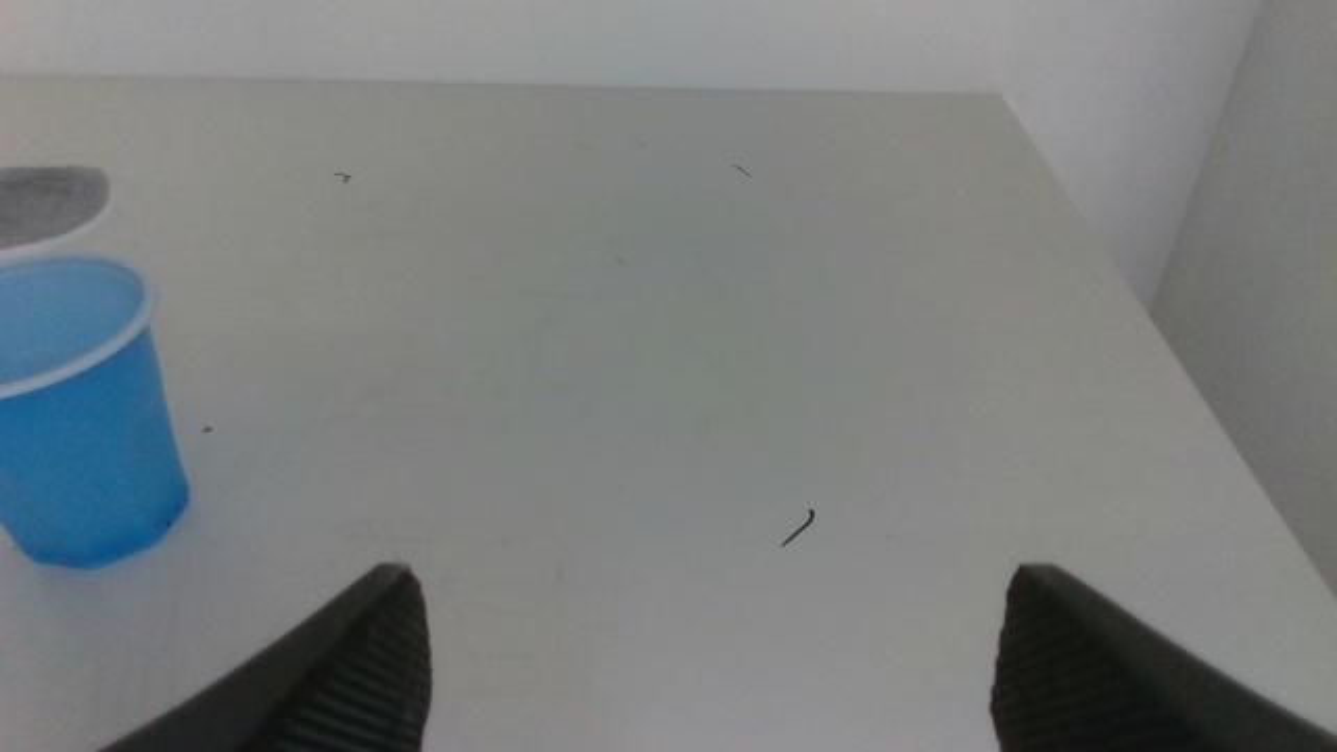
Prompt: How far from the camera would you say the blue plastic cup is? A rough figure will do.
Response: 0.27 m

